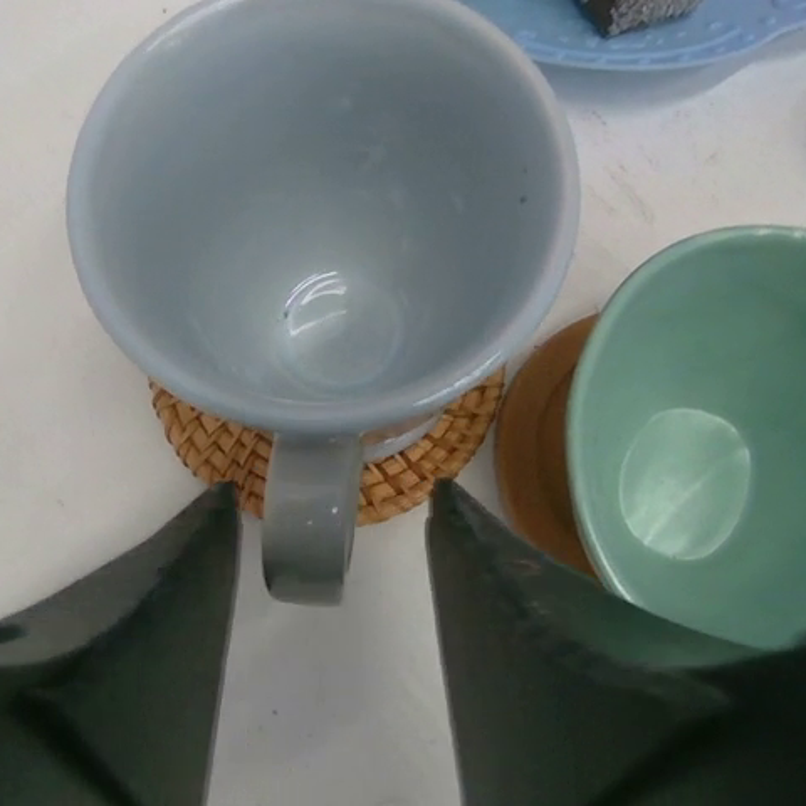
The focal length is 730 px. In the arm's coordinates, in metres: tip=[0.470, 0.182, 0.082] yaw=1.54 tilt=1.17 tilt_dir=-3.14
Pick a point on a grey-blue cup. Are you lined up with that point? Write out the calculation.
Grey-blue cup: at (321, 183)
Where the gripper would land if lowered straight down: (334, 496)
Offset right in the picture ~ -0.001 m
Offset up in the picture ~ 0.066 m
Picture right, in the arm's axes = (cos(yaw), sin(yaw)) = (cos(1.54), sin(1.54)) = (0.031, 1.000)
Picture up, in the arm's axes = (-sin(yaw), cos(yaw)) = (-1.000, 0.031)
Move = offset right * picture right + offset up * picture up = -0.001 * (0.031, 1.000) + 0.066 * (-1.000, 0.031) = (-0.066, 0.001) m
New position = tip + move = (0.470, 0.182) + (-0.066, 0.001) = (0.404, 0.183) m
Distance to move = sqrt((-0.066)**2 + 0.001**2) = 0.066 m
Lined up (within 0.02 m)? 0.066 >= 0.02, so no
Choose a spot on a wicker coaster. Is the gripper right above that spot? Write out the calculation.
Wicker coaster: at (222, 452)
Where the gripper would land if lowered straight down: (334, 496)
Offset right in the picture ~ -0.037 m
Offset up in the picture ~ 0.023 m
Picture right, in the arm's axes = (cos(yaw), sin(yaw)) = (cos(1.54), sin(1.54)) = (0.031, 1.000)
Picture up, in the arm's axes = (-sin(yaw), cos(yaw)) = (-1.000, 0.031)
Move = offset right * picture right + offset up * picture up = -0.037 * (0.031, 1.000) + 0.023 * (-1.000, 0.031) = (-0.024, -0.036) m
New position = tip + move = (0.470, 0.182) + (-0.024, -0.036) = (0.446, 0.146) m
Distance to move = sqrt((-0.024)**2 + (-0.036)**2) = 0.043 m
Lined up (within 0.02 m)? 0.043 >= 0.02, so no
